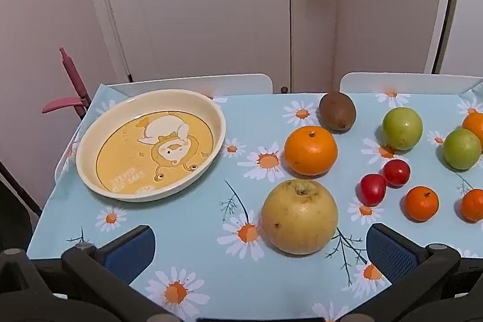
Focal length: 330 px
the yellow pear near x=299, y=217, width
[1] 1.9in
[2] 1.2in
[3] 2.9in
[4] 0.8in
3
Guess how far the yellow pear near x=299, y=217 is from the lens.
[1] 7.1in
[2] 11.2in
2
